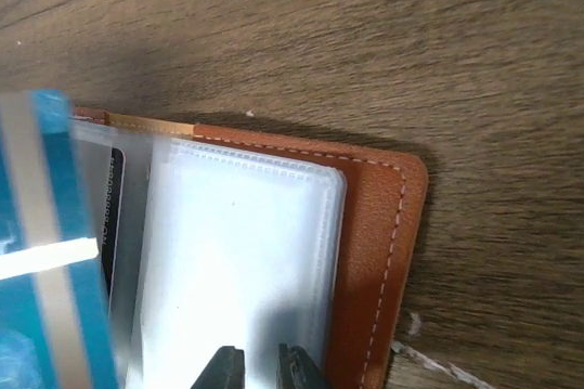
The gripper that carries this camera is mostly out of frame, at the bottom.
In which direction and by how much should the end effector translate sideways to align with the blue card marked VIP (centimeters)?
6.3 cm left or so.

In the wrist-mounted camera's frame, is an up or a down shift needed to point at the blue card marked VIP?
Up from the camera's view.

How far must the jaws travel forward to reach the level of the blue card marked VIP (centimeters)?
It's 1.7 cm.

